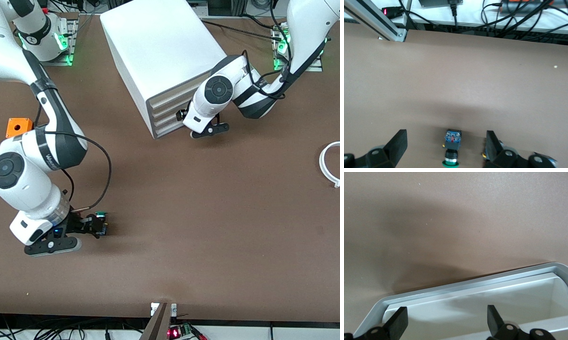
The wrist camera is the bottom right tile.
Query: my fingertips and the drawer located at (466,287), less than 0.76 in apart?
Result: Nope
